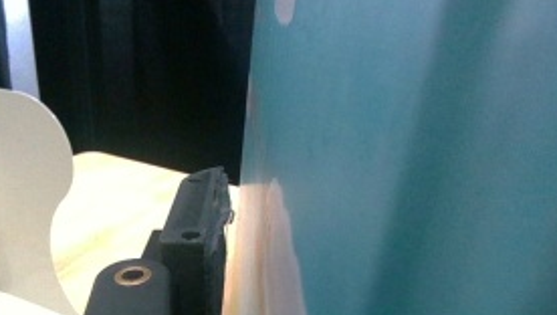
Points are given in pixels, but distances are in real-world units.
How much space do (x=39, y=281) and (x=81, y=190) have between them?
0.749 feet

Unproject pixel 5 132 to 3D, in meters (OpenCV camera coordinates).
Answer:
(-0.185, -0.017, 0.282)

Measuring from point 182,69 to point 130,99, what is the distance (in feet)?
0.809

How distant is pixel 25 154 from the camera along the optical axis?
0.927 feet

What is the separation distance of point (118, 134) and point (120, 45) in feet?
1.012

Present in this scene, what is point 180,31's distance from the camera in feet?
4.682

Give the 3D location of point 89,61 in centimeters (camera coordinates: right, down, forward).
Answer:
(-61.8, -31.3, 141.1)

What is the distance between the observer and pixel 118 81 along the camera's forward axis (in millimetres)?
1505

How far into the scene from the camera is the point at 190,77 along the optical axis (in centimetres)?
145.7

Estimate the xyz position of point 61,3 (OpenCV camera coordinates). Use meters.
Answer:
(-0.682, -0.485, 1.357)

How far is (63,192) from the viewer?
0.284 meters

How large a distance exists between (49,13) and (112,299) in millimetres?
1564

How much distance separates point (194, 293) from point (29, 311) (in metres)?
0.308

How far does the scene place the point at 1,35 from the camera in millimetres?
2118

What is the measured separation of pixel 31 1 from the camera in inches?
54.08

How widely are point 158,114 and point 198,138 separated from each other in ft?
0.617

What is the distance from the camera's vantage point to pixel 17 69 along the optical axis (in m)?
2.228

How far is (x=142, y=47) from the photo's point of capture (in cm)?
151.2
